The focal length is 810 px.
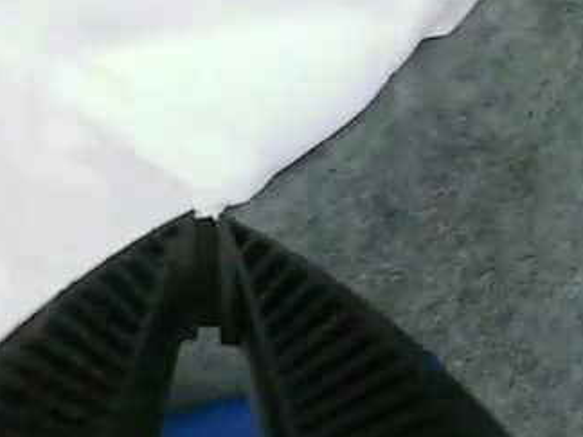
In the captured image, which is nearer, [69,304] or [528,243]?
[69,304]

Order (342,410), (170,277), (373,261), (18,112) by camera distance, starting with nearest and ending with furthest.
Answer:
(342,410)
(170,277)
(18,112)
(373,261)

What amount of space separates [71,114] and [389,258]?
0.105m

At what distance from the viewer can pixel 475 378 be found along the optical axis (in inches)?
11.09

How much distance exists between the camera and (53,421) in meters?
0.090

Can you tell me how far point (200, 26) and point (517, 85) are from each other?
0.098 m

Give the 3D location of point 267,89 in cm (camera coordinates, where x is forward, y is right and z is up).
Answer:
(21.4, -0.6, 3.4)

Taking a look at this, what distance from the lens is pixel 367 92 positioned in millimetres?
226

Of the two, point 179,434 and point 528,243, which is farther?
point 528,243

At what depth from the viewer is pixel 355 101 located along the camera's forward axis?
0.740ft

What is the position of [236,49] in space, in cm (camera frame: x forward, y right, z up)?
(20.9, -1.4, 4.4)

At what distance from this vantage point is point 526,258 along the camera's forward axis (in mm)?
267

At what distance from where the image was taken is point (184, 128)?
21.2 cm

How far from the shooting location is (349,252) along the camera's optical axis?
0.805 ft

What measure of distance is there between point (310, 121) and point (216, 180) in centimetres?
3.0

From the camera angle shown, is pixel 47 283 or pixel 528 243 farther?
pixel 528 243

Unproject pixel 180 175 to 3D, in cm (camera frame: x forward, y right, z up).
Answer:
(21.5, -2.9, 1.1)

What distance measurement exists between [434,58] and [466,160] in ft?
0.113

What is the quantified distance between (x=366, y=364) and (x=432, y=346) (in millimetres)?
175

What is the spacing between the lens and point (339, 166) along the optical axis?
0.763 feet

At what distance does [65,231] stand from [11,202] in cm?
1.6

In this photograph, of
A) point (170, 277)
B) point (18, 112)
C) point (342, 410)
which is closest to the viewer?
point (342, 410)

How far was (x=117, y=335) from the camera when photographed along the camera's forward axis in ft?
0.340
